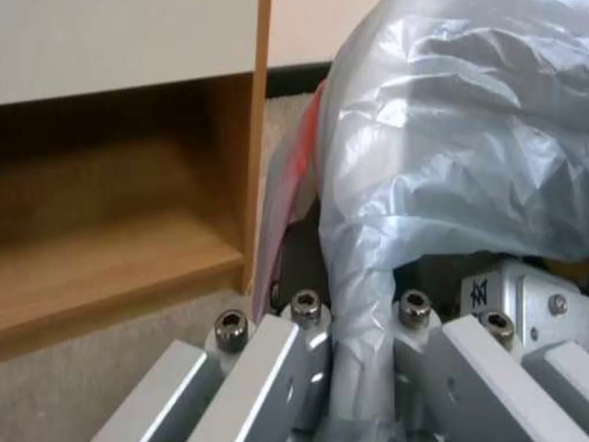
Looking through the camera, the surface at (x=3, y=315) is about 39.9 centimetres away.
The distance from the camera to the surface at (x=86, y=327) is 45.9 centimetres.
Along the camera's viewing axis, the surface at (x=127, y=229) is 47.1 centimetres out.
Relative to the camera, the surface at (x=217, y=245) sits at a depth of 47.6 centimetres.
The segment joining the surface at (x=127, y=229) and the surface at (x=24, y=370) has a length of 16.5 centimetres.
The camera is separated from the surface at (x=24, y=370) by 44.3 centimetres.
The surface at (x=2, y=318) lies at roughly 39.9 centimetres from the camera.
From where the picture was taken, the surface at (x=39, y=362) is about 44.9 centimetres away.
